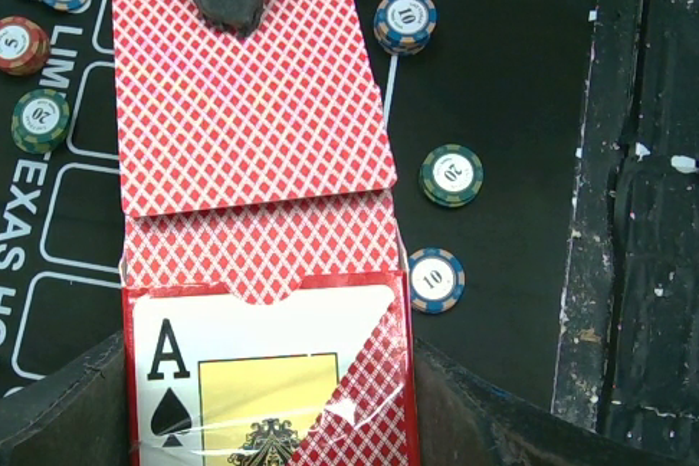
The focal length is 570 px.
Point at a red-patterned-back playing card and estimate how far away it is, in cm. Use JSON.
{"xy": [248, 101], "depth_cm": 13.7}
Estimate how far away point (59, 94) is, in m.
0.388
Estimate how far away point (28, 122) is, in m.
0.385
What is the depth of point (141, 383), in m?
0.122
